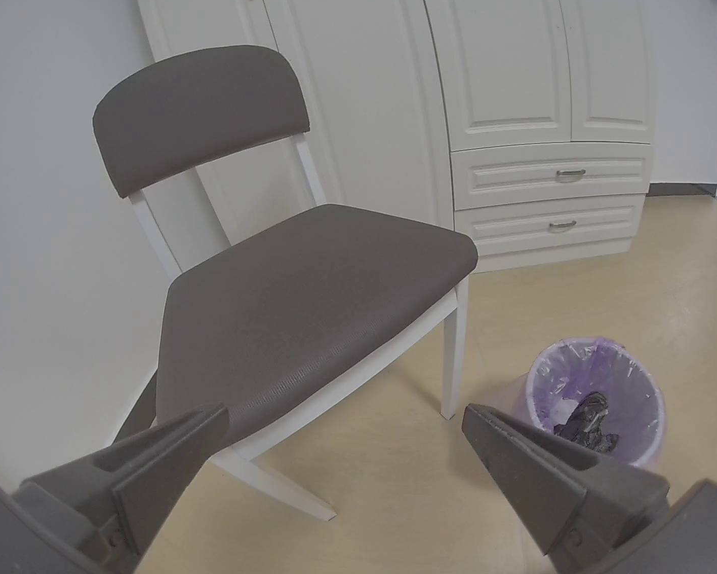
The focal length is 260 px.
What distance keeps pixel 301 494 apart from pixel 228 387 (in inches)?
9.89

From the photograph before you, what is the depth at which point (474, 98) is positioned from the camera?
22.91 inches

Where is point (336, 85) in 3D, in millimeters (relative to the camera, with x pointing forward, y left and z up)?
(589, 51, 533)

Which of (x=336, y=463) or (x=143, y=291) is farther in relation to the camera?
(x=143, y=291)

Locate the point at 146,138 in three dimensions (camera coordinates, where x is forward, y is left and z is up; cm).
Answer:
(30.8, 33.9, 23.9)

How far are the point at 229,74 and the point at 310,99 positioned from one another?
0.31 meters

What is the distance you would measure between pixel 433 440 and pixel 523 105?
88.7 centimetres

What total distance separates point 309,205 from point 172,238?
562 mm

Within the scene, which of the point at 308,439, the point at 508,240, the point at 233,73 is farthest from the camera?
the point at 508,240

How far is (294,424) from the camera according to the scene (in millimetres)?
238

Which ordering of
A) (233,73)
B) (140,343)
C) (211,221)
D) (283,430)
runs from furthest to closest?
(211,221) → (140,343) → (233,73) → (283,430)

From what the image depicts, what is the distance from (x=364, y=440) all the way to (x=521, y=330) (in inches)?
20.56

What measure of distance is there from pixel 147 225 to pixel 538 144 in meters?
0.99

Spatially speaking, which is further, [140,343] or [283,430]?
[140,343]

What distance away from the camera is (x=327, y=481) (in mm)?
483

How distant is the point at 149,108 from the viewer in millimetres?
295

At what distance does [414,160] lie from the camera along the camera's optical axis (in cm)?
70.3

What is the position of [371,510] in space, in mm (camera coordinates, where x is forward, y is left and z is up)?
(422, -31, -437)

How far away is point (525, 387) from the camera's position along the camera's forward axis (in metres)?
0.33

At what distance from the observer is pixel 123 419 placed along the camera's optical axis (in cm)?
55.2

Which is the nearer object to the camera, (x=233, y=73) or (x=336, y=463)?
(x=233, y=73)

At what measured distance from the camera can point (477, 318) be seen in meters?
0.77

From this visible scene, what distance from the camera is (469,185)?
0.73 meters
